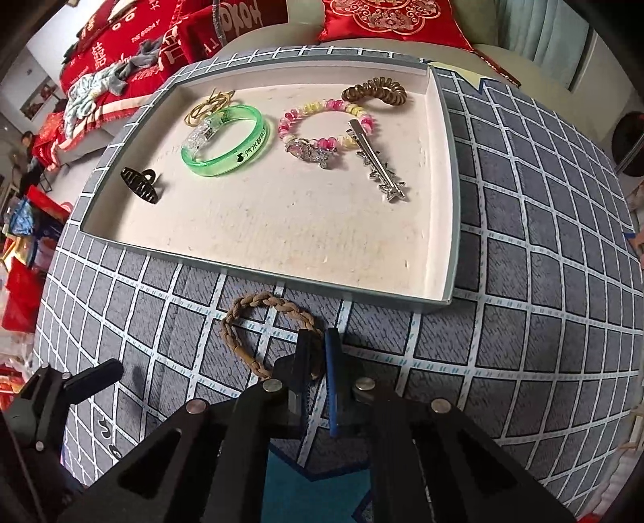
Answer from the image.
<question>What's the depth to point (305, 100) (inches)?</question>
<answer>7.3 inches</answer>
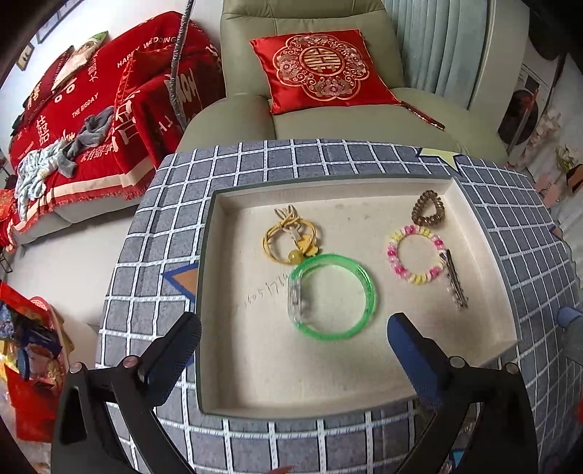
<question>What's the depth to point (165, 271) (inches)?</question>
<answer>8.6 inches</answer>
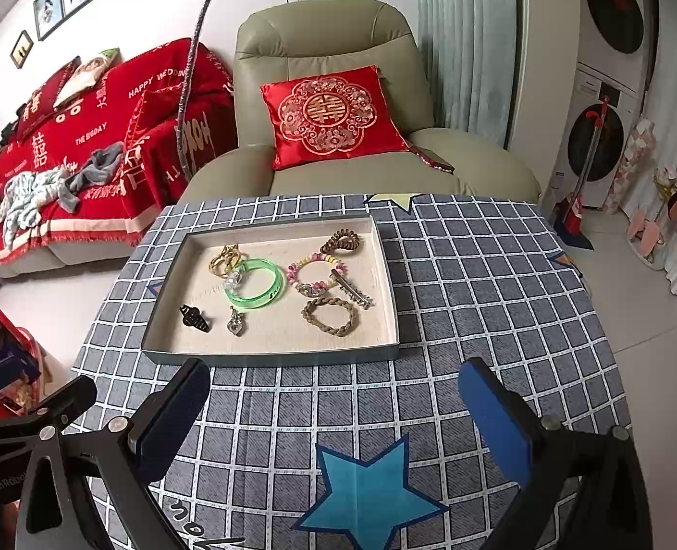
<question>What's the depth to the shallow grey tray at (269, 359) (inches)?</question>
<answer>11.2 inches</answer>
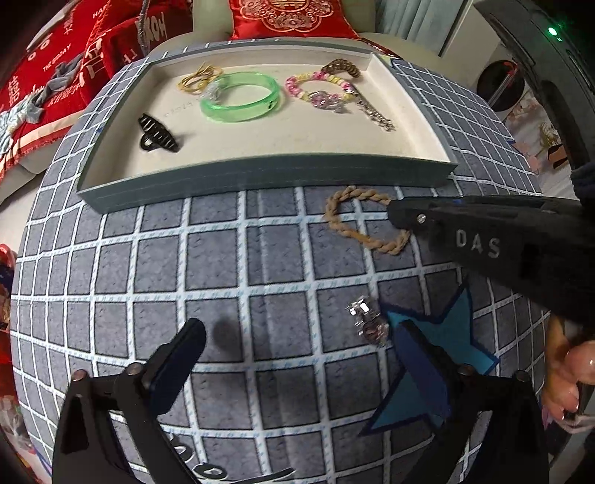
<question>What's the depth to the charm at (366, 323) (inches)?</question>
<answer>5.1 inches</answer>
